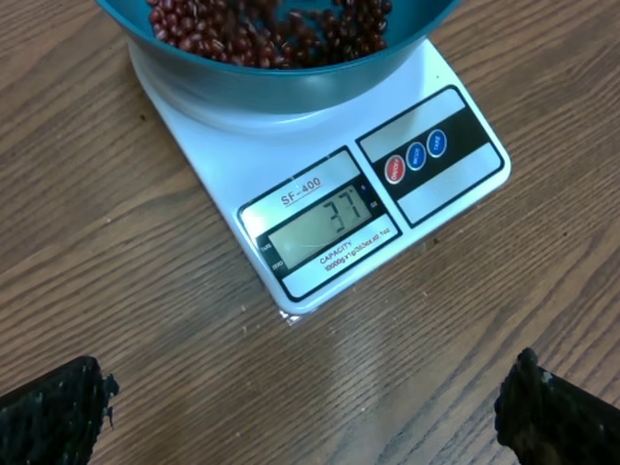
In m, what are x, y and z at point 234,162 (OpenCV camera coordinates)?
(-0.039, -0.036, 0.215)

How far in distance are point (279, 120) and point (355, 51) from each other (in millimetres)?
51

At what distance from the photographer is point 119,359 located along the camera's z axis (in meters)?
0.211

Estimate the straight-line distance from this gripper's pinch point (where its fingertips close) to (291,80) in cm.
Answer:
9.9

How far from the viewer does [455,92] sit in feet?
0.766

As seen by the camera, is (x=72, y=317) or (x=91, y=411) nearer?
(x=91, y=411)

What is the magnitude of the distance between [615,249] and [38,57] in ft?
1.169

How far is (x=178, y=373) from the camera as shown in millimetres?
211

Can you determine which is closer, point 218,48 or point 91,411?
point 91,411

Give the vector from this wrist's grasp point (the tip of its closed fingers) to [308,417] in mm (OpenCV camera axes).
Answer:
(0, 59, 115)

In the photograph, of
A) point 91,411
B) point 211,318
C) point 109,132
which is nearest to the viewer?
point 91,411

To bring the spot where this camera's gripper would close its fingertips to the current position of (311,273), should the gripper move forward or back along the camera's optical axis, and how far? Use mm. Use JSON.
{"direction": "forward", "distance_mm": 115}

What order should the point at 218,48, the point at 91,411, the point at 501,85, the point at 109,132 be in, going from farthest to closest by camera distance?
1. the point at 501,85
2. the point at 109,132
3. the point at 218,48
4. the point at 91,411

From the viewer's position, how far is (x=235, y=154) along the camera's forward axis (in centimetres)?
21.6

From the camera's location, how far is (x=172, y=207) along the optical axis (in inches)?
9.06

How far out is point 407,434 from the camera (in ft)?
0.692

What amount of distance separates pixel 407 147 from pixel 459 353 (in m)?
0.113

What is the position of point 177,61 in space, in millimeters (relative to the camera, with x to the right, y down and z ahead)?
(-46, -59, 145)

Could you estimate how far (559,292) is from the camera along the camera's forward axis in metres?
0.232

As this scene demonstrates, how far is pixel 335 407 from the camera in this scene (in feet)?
0.694

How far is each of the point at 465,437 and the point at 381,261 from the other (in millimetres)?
99

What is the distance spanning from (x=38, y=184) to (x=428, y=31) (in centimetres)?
21.2

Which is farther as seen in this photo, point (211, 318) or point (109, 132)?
point (109, 132)

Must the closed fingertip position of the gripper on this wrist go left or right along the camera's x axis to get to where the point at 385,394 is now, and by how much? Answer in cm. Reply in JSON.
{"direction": "right", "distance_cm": 3.9}

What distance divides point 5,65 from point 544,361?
34.8 cm

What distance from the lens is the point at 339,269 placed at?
21.2 centimetres

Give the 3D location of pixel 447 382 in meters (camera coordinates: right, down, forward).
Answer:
(0.072, 0.078, 0.218)
